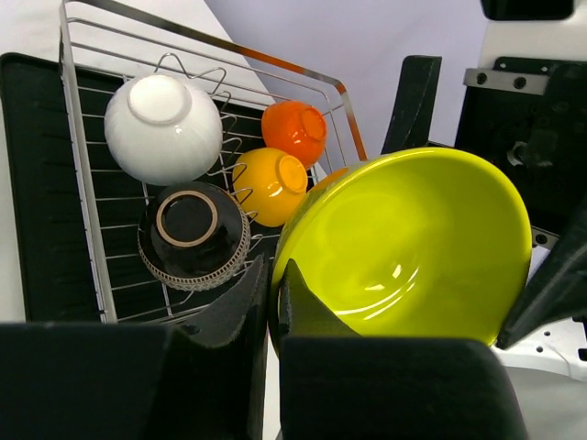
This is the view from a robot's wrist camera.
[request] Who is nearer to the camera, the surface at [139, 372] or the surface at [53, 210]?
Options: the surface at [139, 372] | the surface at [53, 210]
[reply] the surface at [139, 372]
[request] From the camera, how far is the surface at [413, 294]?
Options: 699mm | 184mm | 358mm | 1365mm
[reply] 184mm
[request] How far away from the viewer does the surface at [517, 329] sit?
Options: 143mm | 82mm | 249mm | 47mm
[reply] 143mm
